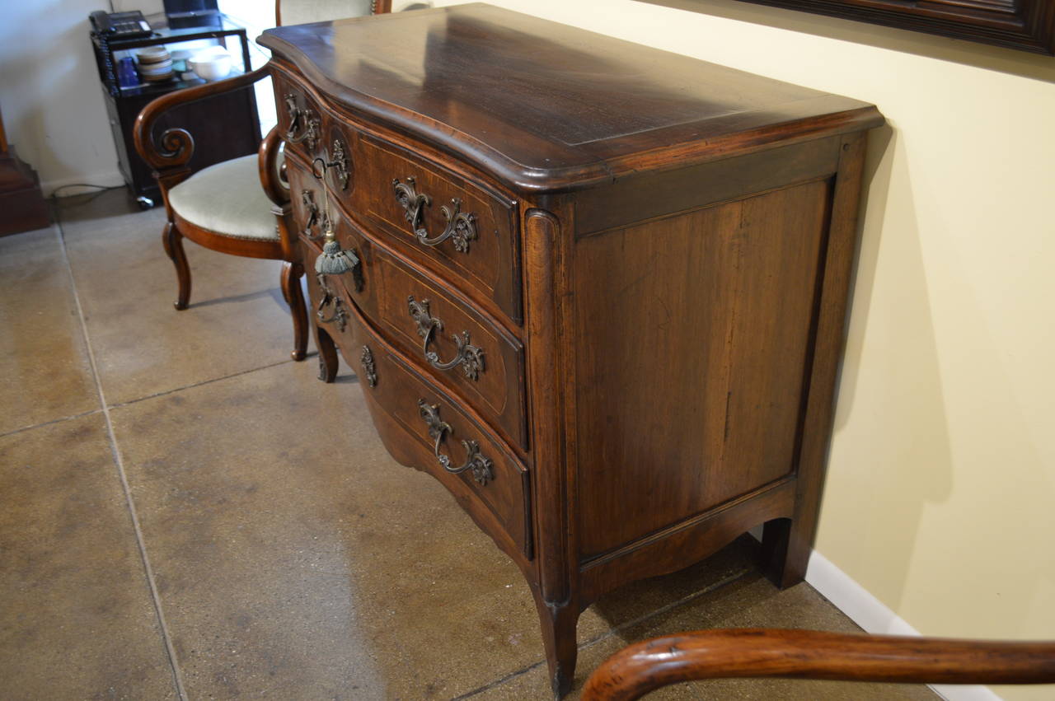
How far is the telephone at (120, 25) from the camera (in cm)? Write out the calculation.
Edge pixels: (91, 26), (150, 26)
Actual span across the view ~ 23.8 cm
Apparent span = 150 - 91 = 59 px
Focal length ~ 900 px
Depth = focal length * actual span / apparent span = 900 * 23.8 / 59 = 363.1 cm
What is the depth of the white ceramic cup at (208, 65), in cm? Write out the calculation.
Edge pixels: (188, 63), (233, 63)
Actual span across the view ~ 18.1 cm
Apparent span = 233 - 188 = 45 px
Depth = focal length * actual span / apparent span = 900 * 18.1 / 45 = 362.0 cm
